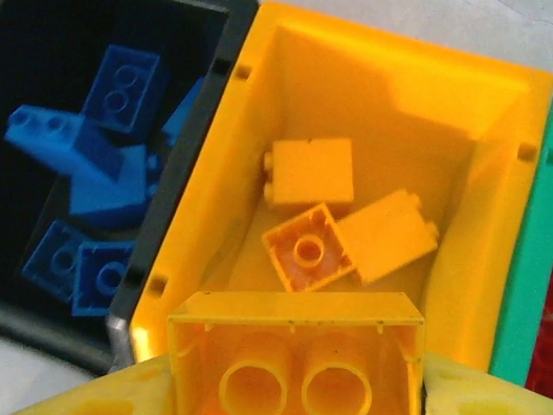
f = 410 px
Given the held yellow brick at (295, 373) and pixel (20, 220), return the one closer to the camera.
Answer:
The held yellow brick at (295, 373) is nearer.
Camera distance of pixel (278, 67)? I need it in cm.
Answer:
I'd estimate 18.3 centimeters.
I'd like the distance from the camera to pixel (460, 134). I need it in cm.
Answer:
It's roughly 19.6 centimeters from the lens.
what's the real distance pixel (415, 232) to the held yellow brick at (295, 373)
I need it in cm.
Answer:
It's about 12.9 centimeters.
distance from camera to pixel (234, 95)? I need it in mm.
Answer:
Its depth is about 164 millimeters.
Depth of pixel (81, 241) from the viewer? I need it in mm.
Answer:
I'd say 216 millimeters.
